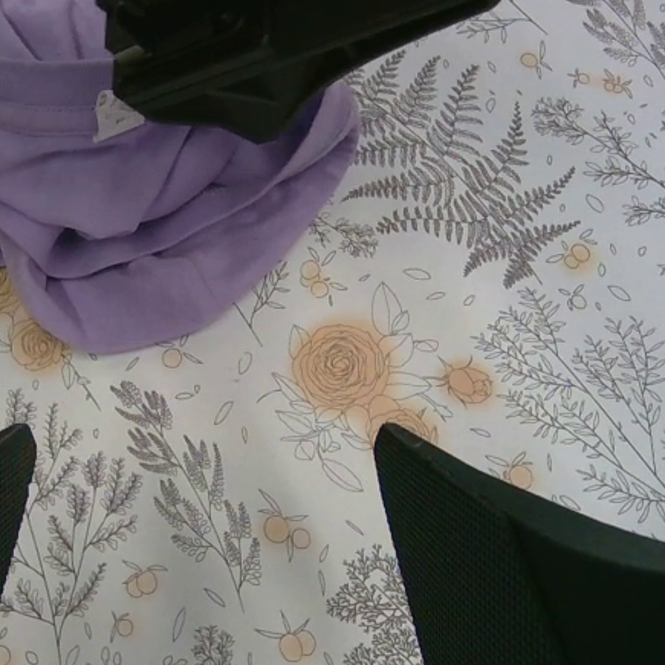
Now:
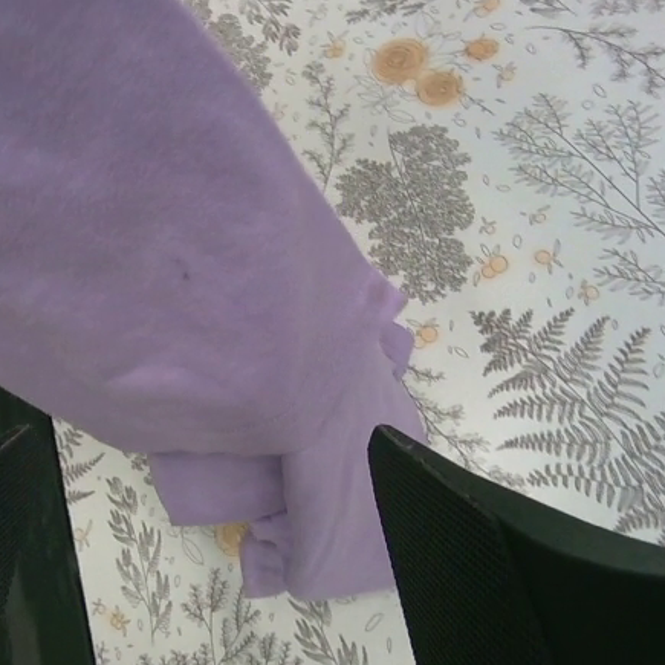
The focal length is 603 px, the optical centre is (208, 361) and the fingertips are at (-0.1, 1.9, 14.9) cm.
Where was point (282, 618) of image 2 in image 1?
[109, 432]
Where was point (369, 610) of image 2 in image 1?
[217, 403]
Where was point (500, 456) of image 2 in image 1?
[346, 207]
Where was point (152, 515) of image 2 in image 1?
out of view
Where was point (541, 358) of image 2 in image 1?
[378, 102]
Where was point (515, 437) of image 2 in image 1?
[360, 187]
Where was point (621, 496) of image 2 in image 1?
[469, 231]
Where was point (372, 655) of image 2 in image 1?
[226, 452]
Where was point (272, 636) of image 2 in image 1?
[100, 456]
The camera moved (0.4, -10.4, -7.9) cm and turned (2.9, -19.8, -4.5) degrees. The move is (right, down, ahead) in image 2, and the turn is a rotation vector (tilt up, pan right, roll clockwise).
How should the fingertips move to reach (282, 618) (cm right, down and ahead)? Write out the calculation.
Match in image 1: (109, 432)
Lens distortion: small
With the camera's turn undone = (109, 432) rotated by (-2.9, 19.8, 4.5) degrees = (313, 464)
Shift in y = 464 - 618 = -154 px
Pixels from centre = 464 - 361 = 103 px
Depth = (focal length * move down - pixels from centre * move ahead) / shift = (603 * (-10.4) - 103 * (-7.9)) / (-154) = (-6271.2 - (-813.7)) / (-154) = -5457.5 / (-154) = 35.4 cm
Right of the camera = (x - centre x) * depth / focal length = (282 - 208) * 35.4 / 603 = 4.3 cm
Down from the camera = (y - centre y) * depth / focal length = (618 - 361) * 35.4 / 603 = 15.1 cm
Offset = (right, down, depth) - fingertips = (4.3, 15.1, 35.4) - (-0.1, 1.9, 14.9) = (4.4, 13.2, 20.5) cm
Between the fingers? no
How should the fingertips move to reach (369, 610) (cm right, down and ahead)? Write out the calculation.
Match in image 1: (217, 403)
Lens distortion: small
With the camera's turn undone = (217, 403) rotated by (-2.9, 19.8, 4.5) degrees = (431, 447)
Shift in y = 447 - 610 = -163 px
Pixels from centre = 447 - 361 = 86 px
Depth = (focal length * move down - pixels from centre * move ahead) / shift = (603 * (-10.4) - 86 * (-7.9)) / (-163) = (-6271.2 - (-679.4)) / (-163) = -5591.8 / (-163) = 34.3 cm
Right of the camera = (x - centre x) * depth / focal length = (369 - 208) * 34.3 / 603 = 9.2 cm
Down from the camera = (y - centre y) * depth / focal length = (610 - 361) * 34.3 / 603 = 14.2 cm
Offset = (right, down, depth) - fingertips = (9.2, 14.2, 34.3) - (-0.1, 1.9, 14.9) = (9.3, 12.3, 19.4) cm
Between the fingers? no
